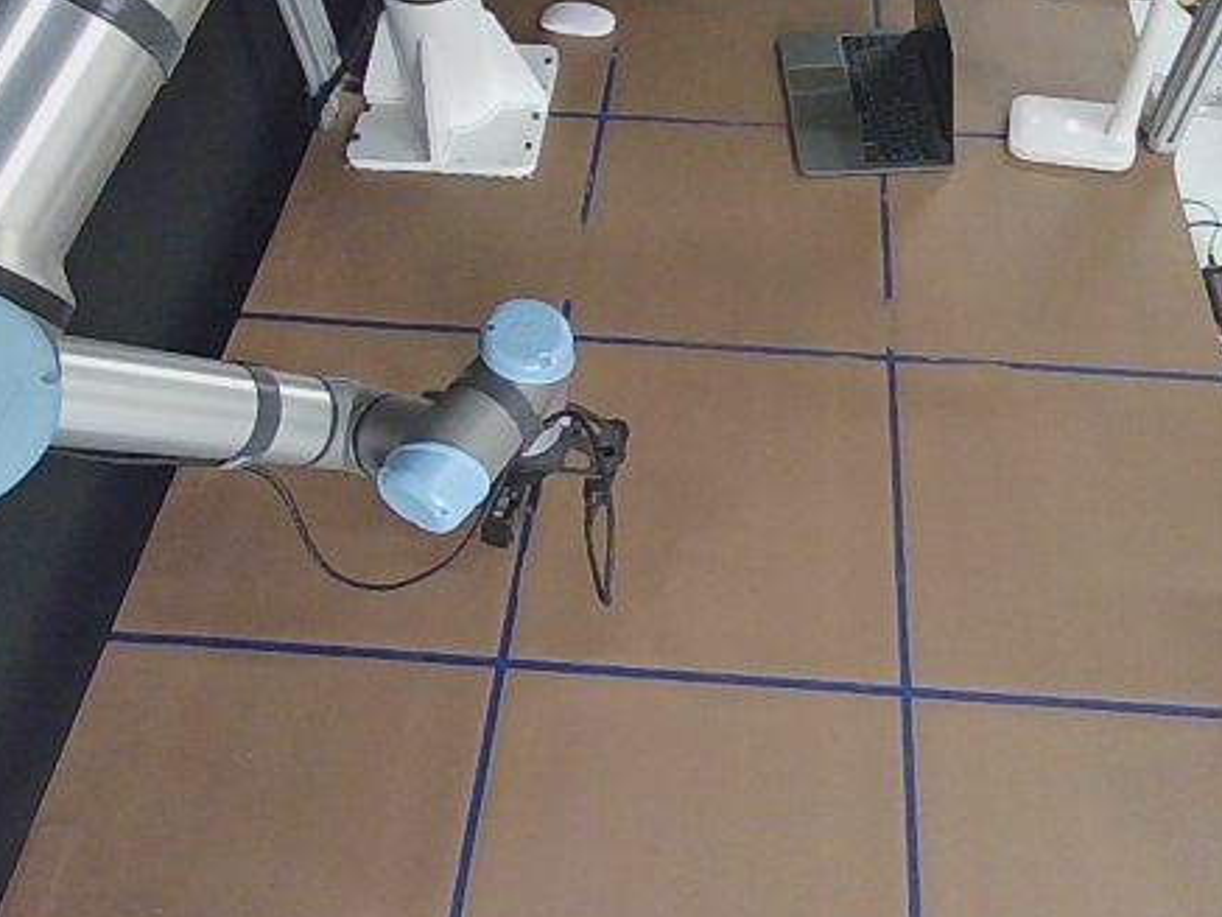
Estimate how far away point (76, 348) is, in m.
0.670
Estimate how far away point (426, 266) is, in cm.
131.7
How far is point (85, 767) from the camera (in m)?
0.964
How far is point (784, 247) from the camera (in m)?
1.337
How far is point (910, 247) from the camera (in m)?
1.336
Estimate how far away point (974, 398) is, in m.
1.203
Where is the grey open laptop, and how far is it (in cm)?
(885, 99), 149.5 cm
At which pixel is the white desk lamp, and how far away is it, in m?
(1052, 132), 1.434 m
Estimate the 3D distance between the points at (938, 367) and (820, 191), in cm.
31.8
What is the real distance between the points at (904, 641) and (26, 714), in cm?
90.9
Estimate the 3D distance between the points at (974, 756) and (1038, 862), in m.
0.101
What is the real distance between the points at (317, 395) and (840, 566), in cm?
55.4
